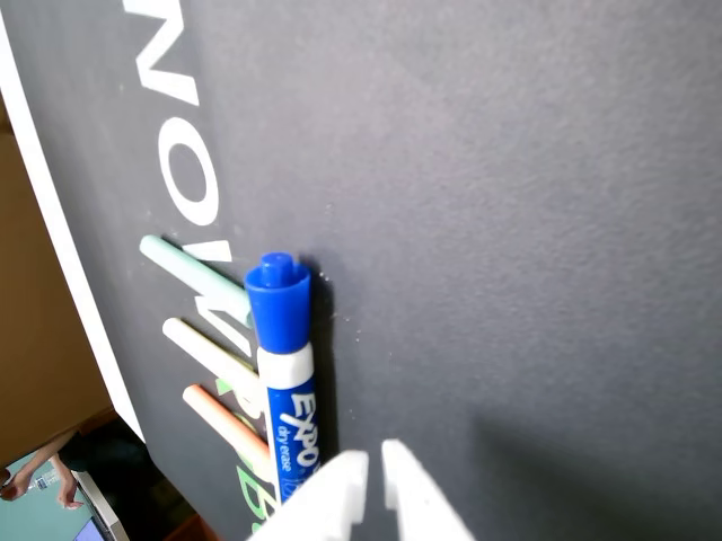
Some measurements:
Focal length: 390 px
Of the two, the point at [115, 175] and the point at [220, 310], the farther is the point at [115, 175].
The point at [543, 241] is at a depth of seven centimetres.
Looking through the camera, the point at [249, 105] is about eleven centimetres away.
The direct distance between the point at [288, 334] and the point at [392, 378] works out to three centimetres.
